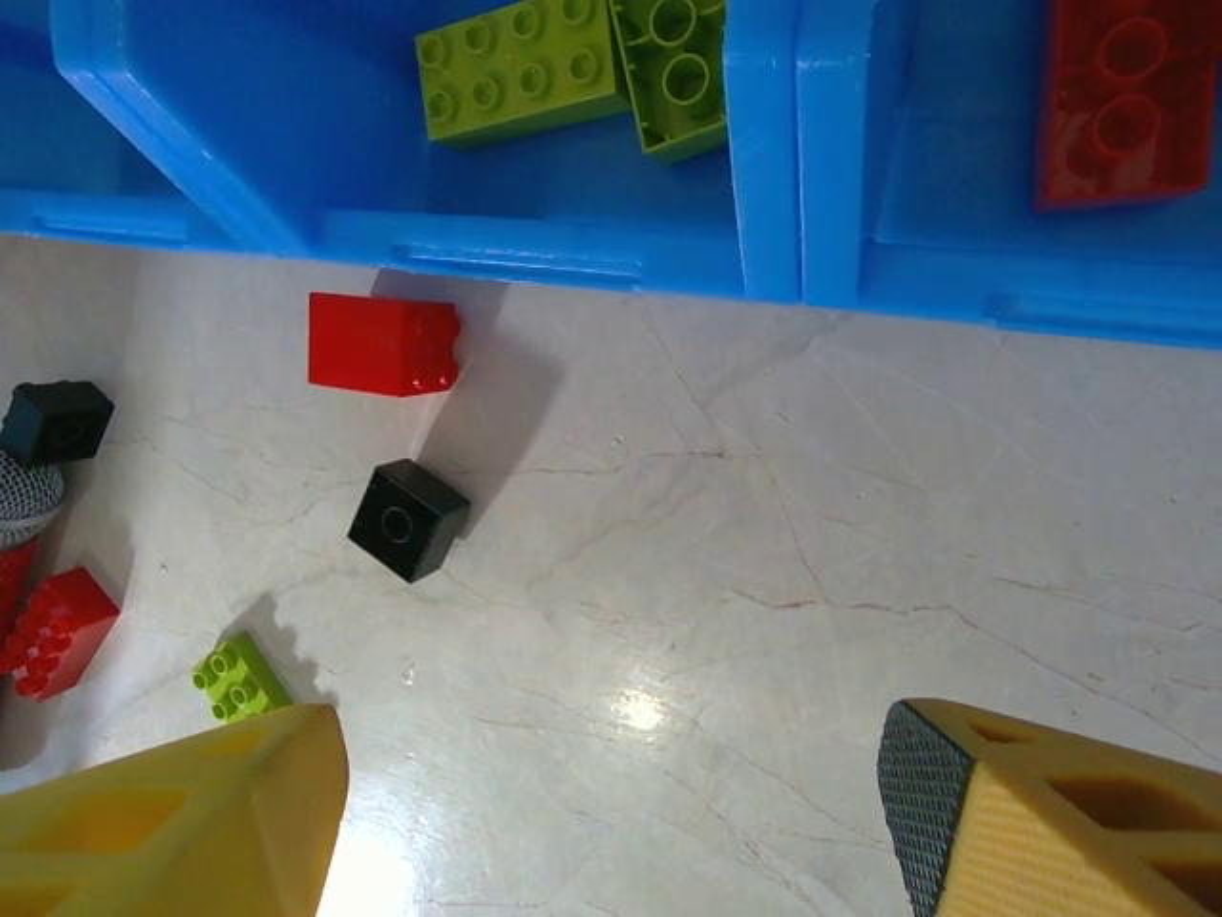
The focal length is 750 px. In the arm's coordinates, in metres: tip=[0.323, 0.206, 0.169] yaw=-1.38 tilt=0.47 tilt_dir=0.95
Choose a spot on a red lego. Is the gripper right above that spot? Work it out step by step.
Red lego: pixel (1127, 96)
Where the gripper would land: (776, 512)
Error right in the image ≈ 0.081 m
Error up in the image ≈ 0.105 m
Image right, in the arm's axes = (cos(yaw), sin(yaw)) = (cos(-1.38), sin(-1.38)) = (0.190, -0.982)
Image up, in the arm's axes = (-sin(yaw), cos(yaw)) = (0.982, 0.190)
Move = error right · image right + error up · image up = 0.081 · (0.190, -0.982) + 0.105 · (0.982, 0.190) = (0.118, -0.060) m
New position = tip + move = (0.323, 0.206) + (0.118, -0.060) = (0.441, 0.146) m
Length of the move = √(0.118² + (-0.060)²) = 0.132 m
Lined up (within 0.02 m)? 0.132 ≥ 0.02, so no
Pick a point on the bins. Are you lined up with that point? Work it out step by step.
Bins: pixel (764, 153)
Where the gripper would land: (776, 512)
Error right in the image ≈ 0.010 m
Error up in the image ≈ 0.083 m
Image right, in the arm's axes = (cos(yaw), sin(yaw)) = (cos(-1.38), sin(-1.38)) = (0.190, -0.982)
Image up, in the arm's axes = (-sin(yaw), cos(yaw)) = (0.982, 0.190)
Move = error right · image right + error up · image up = 0.010 · (0.190, -0.982) + 0.083 · (0.982, 0.190) = (0.083, 0.006) m
New position = tip + move = (0.323, 0.206) + (0.083, 0.006) = (0.406, 0.212) m
Length of the move = √(0.083² + 0.006²) = 0.083 m
Lined up (within 0.02 m)? 0.083 ≥ 0.02, so no
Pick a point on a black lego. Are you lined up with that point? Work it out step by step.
Black lego: pixel (407, 518)
Where the gripper would land: (776, 512)
Error right in the image ≈ -0.125 m
Error up in the image ≈ -0.005 m
Image right, in the arm's axes = (cos(yaw), sin(yaw)) = (cos(-1.38), sin(-1.38)) = (0.190, -0.982)
Image up, in the arm's axes = (-sin(yaw), cos(yaw)) = (0.982, 0.190)
Move = error right · image right + error up · image up = -0.125 · (0.190, -0.982) + (-0.005) · (0.982, 0.190) = (-0.029, 0.122) m
New position = tip + move = (0.323, 0.206) + (-0.029, 0.122) = (0.294, 0.328) m
Length of the move = √((-0.029)² + 0.122²) = 0.125 m
Lined up (within 0.02 m)? 0.125 ≥ 0.02, so no
